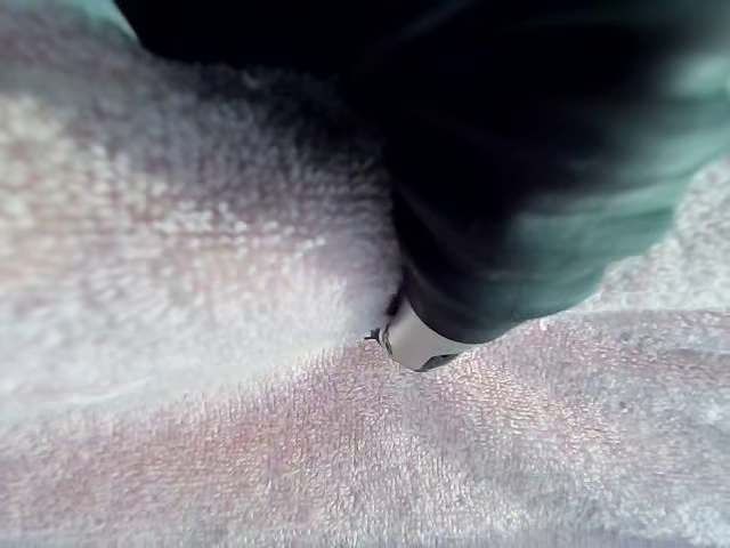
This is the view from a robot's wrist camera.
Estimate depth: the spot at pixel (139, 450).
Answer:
About 13.5 centimeters
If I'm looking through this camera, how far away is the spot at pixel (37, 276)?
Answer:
About 6.2 centimeters
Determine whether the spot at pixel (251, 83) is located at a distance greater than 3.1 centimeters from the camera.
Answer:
Yes
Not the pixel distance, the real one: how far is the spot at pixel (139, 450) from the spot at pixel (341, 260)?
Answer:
About 11.7 centimeters
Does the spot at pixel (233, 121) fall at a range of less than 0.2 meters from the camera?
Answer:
Yes
